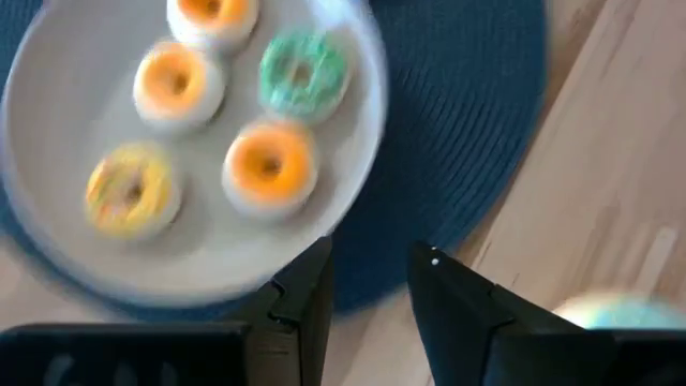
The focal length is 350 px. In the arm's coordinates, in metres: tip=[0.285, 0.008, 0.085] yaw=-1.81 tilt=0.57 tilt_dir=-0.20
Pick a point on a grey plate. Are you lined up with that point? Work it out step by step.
Grey plate: at (70, 117)
Spot straight below the gripper: (368, 265)
Offset right in the picture ≈ -0.171 m
Offset up in the picture ≈ 0.084 m
Picture right, in the arm's axes = (cos(yaw), sin(yaw)) = (cos(-1.81), sin(-1.81)) = (-0.237, -0.972)
Picture up, in the arm's axes = (-sin(yaw), cos(yaw)) = (0.972, -0.237)
Move = offset right * picture right + offset up * picture up = -0.171 * (-0.237, -0.972) + 0.084 * (0.972, -0.237) = (0.122, 0.146) m
Target = tip + move = (0.285, 0.008) + (0.122, 0.146) = (0.407, 0.154) m
Length of the move = sqrt(0.122^2 + 0.146^2) = 0.190 m
Lined up (within 0.02 m)? 0.190 >= 0.02, so no
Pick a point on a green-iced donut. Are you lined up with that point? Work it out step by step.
Green-iced donut: at (303, 65)
Spot straight below the gripper: (368, 265)
Offset right in the picture ≈ -0.034 m
Offset up in the picture ≈ 0.102 m
Picture right, in the arm's axes = (cos(yaw), sin(yaw)) = (cos(-1.81), sin(-1.81)) = (-0.237, -0.972)
Picture up, in the arm's axes = (-sin(yaw), cos(yaw)) = (0.972, -0.237)
Move = offset right * picture right + offset up * picture up = -0.034 * (-0.237, -0.972) + 0.102 * (0.972, -0.237) = (0.107, 0.009) m
Target = tip + move = (0.285, 0.008) + (0.107, 0.009) = (0.392, 0.017) m
Length of the move = sqrt(0.107^2 + 0.009^2) = 0.107 m
Lined up (within 0.02 m)? 0.107 >= 0.02, so no
